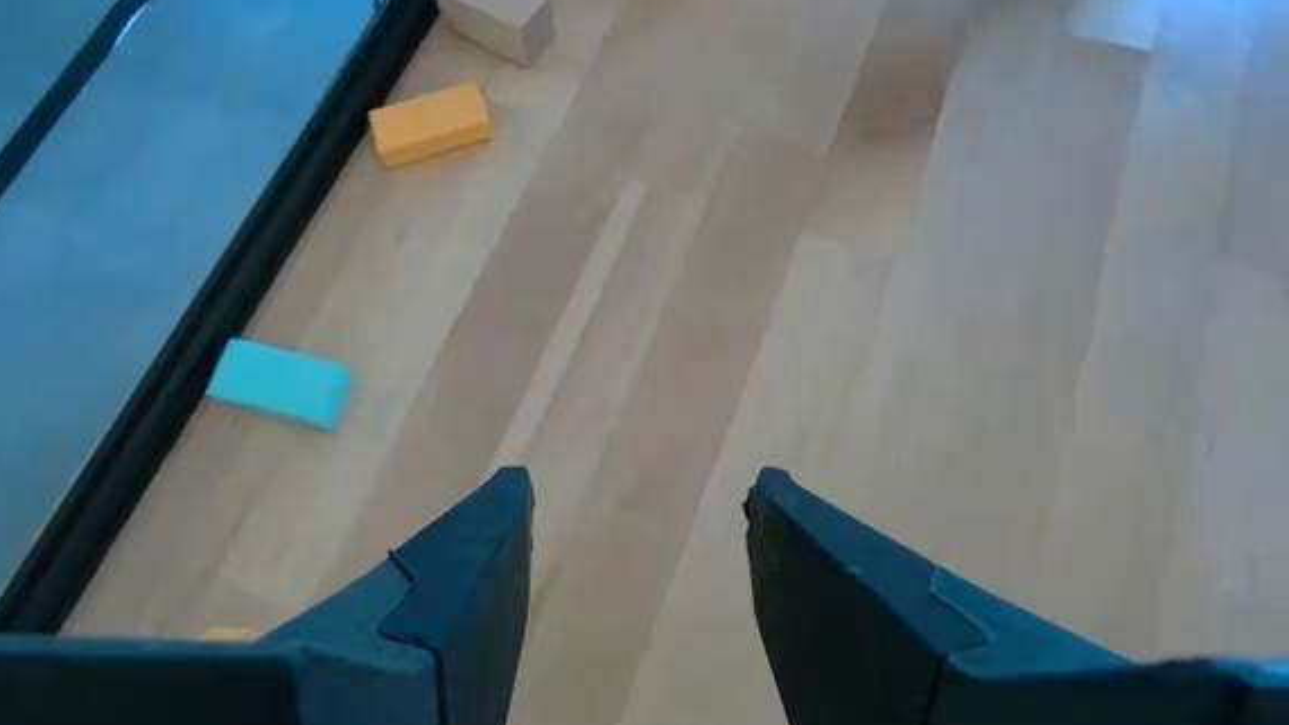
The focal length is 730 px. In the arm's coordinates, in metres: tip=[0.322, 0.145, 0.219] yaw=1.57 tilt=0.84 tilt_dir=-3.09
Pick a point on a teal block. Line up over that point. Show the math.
Teal block: at (274, 380)
Going straight down, the gripper lands at: (630, 674)
Error right in the image ≈ -0.164 m
Error up in the image ≈ 0.129 m
Image right, in the arm's axes = (cos(yaw), sin(yaw)) = (cos(1.57), sin(1.57)) = (0.001, 1.000)
Image up, in the arm's axes = (-sin(yaw), cos(yaw)) = (-1.000, 0.001)
Move = error right × image right + error up × image up = -0.164 × (0.001, 1.000) + 0.129 × (-1.000, 0.001) = (-0.129, -0.164) m
Goal = tip + move = (0.322, 0.145) + (-0.129, -0.164) = (0.193, -0.019) m
Distance to move = √((-0.129)² + (-0.164)²) = 0.209 m
Lined up before the move (within 0.02 m)? 0.209 ≥ 0.02, so no
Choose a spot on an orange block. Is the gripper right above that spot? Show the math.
Orange block: at (434, 123)
Going straight down, the gripper lands at: (630, 674)
Error right in the image ≈ -0.095 m
Error up in the image ≈ 0.274 m
Image right, in the arm's axes = (cos(yaw), sin(yaw)) = (cos(1.57), sin(1.57)) = (0.001, 1.000)
Image up, in the arm's axes = (-sin(yaw), cos(yaw)) = (-1.000, 0.001)
Move = error right × image right + error up × image up = -0.095 × (0.001, 1.000) + 0.274 × (-1.000, 0.001) = (-0.274, -0.095) m
Goal = tip + move = (0.322, 0.145) + (-0.274, -0.095) = (0.048, 0.050) m
Distance to move = √((-0.274)² + (-0.095)²) = 0.290 m
Lined up (within 0.02 m)? 0.290 ≥ 0.02, so no
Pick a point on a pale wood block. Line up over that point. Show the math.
Pale wood block: at (493, 7)
Going straight down, the gripper lands at: (630, 674)
Error right in the image ≈ -0.062 m
Error up in the image ≈ 0.337 m
Image right, in the arm's axes = (cos(yaw), sin(yaw)) = (cos(1.57), sin(1.57)) = (0.001, 1.000)
Image up, in the arm's axes = (-sin(yaw), cos(yaw)) = (-1.000, 0.001)
Move = error right × image right + error up × image up = -0.062 × (0.001, 1.000) + 0.337 × (-1.000, 0.001) = (-0.337, -0.062) m
Goal = tip + move = (0.322, 0.145) + (-0.337, -0.062) = (-0.015, 0.083) m
Distance to move = √((-0.337)² + (-0.062)²) = 0.343 m
Lined up before the move (within 0.02 m)? 0.343 ≥ 0.02, so no
